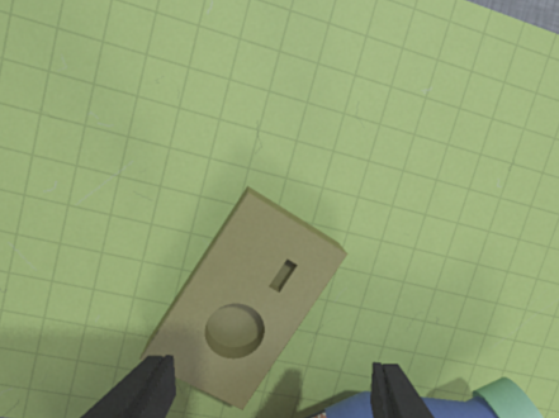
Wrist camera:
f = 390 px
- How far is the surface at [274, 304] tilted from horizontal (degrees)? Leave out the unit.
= 0
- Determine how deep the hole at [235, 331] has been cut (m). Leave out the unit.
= 0.008
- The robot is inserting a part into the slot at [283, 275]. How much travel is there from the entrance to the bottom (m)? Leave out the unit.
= 0.005
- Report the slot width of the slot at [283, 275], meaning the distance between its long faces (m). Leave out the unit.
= 0.005
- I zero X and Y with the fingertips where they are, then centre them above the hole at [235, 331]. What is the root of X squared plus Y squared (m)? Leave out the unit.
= 0.012
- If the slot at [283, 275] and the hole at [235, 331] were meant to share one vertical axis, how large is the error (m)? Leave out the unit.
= 0.027
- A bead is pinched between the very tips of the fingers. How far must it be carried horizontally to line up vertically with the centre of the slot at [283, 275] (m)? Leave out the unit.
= 0.017
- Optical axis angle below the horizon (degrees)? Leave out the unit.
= 77
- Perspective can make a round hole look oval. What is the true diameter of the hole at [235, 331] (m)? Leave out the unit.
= 0.022
